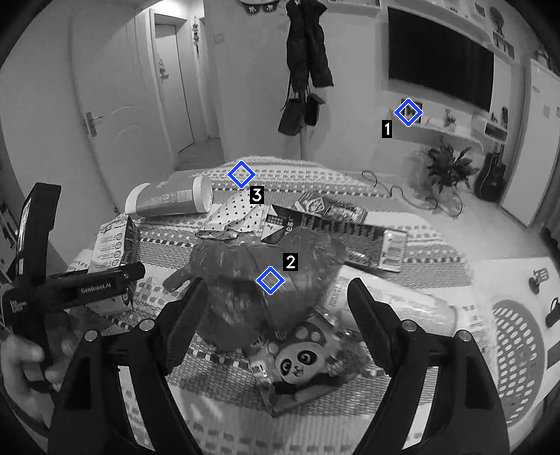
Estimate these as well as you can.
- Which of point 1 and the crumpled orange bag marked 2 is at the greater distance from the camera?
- Point 1.
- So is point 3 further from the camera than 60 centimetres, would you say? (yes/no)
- No.
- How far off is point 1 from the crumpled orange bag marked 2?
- 183.0 centimetres.
